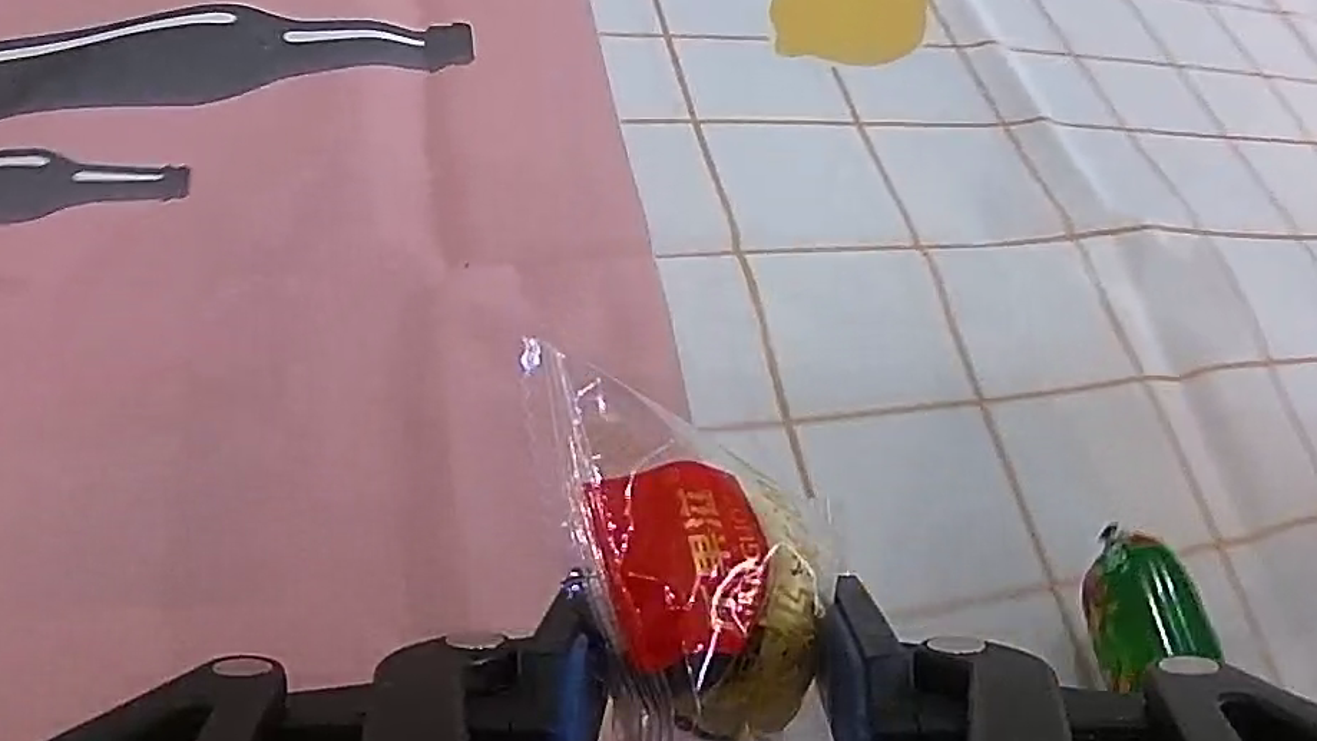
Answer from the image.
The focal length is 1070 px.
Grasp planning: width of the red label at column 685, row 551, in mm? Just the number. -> 21
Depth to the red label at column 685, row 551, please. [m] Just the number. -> 0.131
